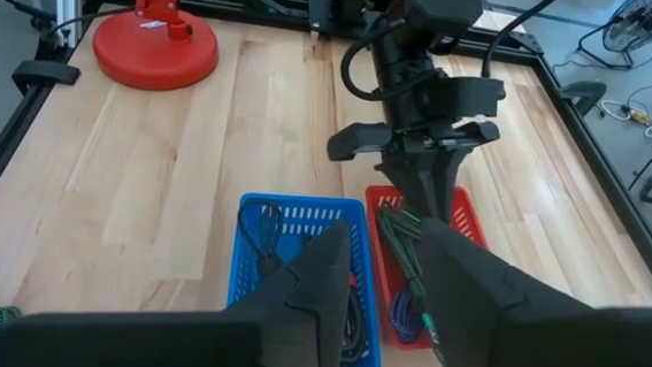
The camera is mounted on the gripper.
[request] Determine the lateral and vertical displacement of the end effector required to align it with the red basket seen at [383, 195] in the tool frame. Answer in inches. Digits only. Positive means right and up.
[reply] 0.8, -3.9
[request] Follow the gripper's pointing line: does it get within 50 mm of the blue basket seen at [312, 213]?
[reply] No
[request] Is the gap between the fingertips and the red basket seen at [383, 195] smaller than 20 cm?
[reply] No
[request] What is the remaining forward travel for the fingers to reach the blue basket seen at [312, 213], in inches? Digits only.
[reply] 8.8
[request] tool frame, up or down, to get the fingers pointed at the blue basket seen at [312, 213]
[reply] down
